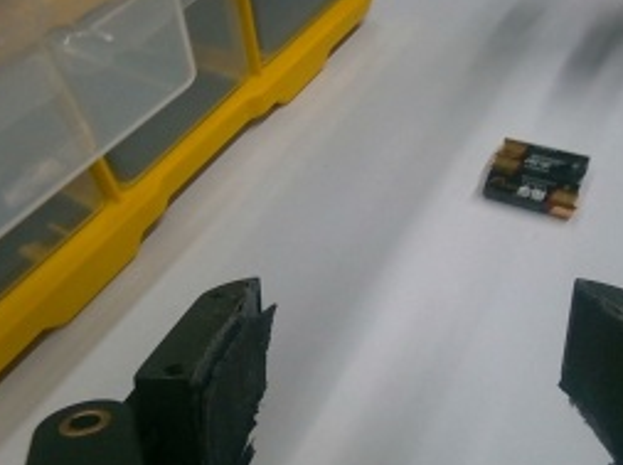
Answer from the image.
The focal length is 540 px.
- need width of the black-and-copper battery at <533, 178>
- Looks like 0.047 m.
